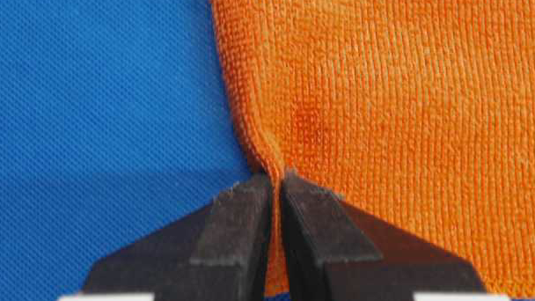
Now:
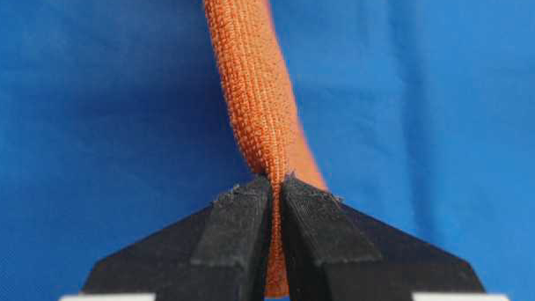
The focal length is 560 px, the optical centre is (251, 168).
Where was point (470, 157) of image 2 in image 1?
out of view
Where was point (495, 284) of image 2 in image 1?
out of view
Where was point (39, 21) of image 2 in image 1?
out of view
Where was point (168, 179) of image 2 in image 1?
[112, 92]
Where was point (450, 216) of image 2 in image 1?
out of view
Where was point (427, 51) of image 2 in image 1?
out of view
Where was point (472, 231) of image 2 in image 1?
out of view
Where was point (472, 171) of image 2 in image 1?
out of view
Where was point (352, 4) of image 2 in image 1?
out of view
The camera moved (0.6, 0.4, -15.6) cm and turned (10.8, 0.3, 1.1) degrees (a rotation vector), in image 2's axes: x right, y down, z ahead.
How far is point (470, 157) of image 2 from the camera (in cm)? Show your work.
Same point in image 1: out of view, so can't triangulate
Depth by eye ≈ 32.1 cm
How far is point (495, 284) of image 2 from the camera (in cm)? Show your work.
Same point in image 1: out of view, so can't triangulate
Depth by eye ≈ 30.5 cm
